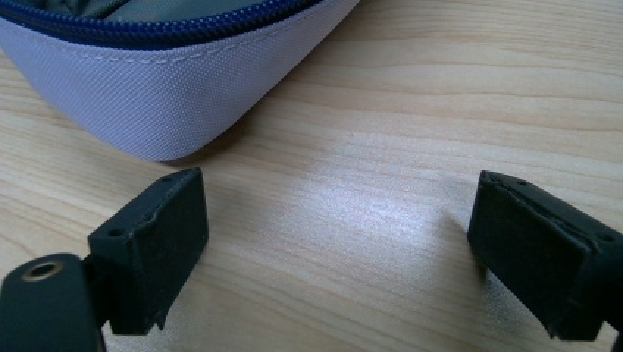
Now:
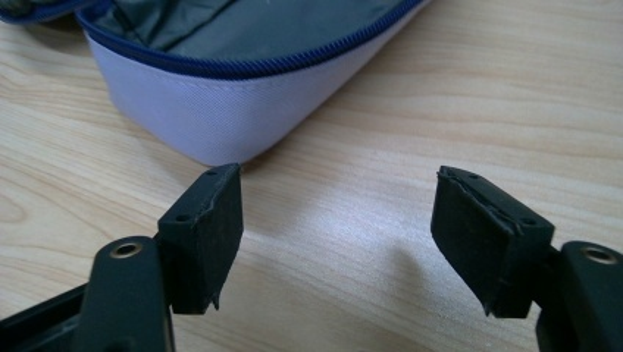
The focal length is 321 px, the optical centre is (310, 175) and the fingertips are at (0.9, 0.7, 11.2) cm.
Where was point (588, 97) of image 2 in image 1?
[596, 61]
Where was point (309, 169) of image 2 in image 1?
[274, 158]
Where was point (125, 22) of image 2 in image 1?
out of view
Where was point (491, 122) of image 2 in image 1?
[486, 94]
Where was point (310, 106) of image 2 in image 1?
[267, 81]
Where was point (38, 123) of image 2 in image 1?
out of view
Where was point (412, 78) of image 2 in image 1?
[394, 45]
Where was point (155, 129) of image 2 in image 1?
[76, 118]
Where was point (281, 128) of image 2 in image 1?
[231, 110]
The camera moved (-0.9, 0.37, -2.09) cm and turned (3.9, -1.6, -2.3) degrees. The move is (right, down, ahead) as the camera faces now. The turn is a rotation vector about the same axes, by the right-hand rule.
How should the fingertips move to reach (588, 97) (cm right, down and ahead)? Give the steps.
Match in image 1: (596, 61)
Lens distortion: small
Without the rotation = (596, 61) rotated by (-3.9, 1.6, 2.3) degrees = (610, 94)
Shift in x = 610 - 588 = 22 px
Pixels from centre = 610 - 310 = 300 px
Depth = (focal length * move right - pixels from centre * move ahead) / shift = (321 * (-0.9) - 300 * (-2.09)) / 22 = (-288.9 - (-627)) / 22 = 338.1 / 22 = 15.4 cm
Right of the camera ~ 13.5 cm
Down from the camera ~ -3.8 cm
Offset = (right, down, depth) - fingertips = (13.5, -3.8, 15.4) - (0.9, 0.7, 11.2) = (12.6, -4.5, 4.2) cm
Between the fingers? no
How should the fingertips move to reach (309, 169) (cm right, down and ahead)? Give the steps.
Match in image 1: (274, 158)
Lens distortion: small
Without the rotation = (274, 158) rotated by (-3.9, 1.6, 2.3) degrees = (283, 179)
Shift in x = 283 - 309 = -26 px
Pixels from centre = 283 - 310 = -27 px
Depth = (focal length * move right - pixels from centre * move ahead) / shift = (321 * (-0.9) - (-27) * (-2.09)) / (-26) = (-288.9 - 56.43) / (-26) = -345.33 / (-26) = 13.3 cm
Right of the camera = (x - centre x) * depth / focal length = (309 - 310) * 13.3 / 321 = 0.0 cm
Down from the camera = (y - centre y) * depth / focal length = (169 - 175) * 13.3 / 321 = -0.2 cm
Offset = (right, down, depth) - fingertips = (0.0, -0.2, 13.3) - (0.9, 0.7, 11.2) = (-0.9, -0.9, 2.1) cm
Between the fingers? no
